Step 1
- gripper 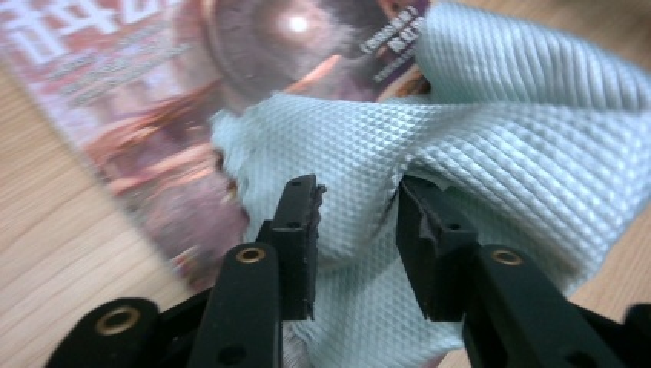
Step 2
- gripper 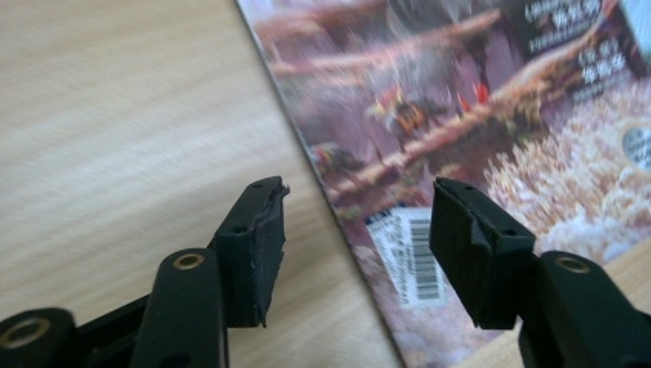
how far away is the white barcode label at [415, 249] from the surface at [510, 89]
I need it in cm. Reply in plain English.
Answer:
Around 10.1 centimetres, point to point.
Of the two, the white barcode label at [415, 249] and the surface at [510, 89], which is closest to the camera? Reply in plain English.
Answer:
That would be the white barcode label at [415, 249].
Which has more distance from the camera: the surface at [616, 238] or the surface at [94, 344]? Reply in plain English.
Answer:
That would be the surface at [616, 238].
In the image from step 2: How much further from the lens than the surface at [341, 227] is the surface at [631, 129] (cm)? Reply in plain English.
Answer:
Estimated 4.4 centimetres.
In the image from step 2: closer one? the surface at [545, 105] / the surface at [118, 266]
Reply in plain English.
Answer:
The surface at [118, 266] is in front.
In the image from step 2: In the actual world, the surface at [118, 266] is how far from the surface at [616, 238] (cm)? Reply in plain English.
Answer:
I get 22.4 centimetres.
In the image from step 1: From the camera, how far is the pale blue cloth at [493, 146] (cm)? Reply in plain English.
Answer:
Somewhere near 8.9 centimetres.
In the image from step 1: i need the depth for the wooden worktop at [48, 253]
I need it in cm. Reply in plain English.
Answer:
It's 12.7 centimetres away.
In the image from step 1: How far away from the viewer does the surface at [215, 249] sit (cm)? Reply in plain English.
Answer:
Looks like 13.9 centimetres.
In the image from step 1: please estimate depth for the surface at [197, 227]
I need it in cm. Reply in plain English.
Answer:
14.1 centimetres or so.
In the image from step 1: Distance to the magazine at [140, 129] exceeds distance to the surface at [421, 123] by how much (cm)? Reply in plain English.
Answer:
4.0 centimetres farther.
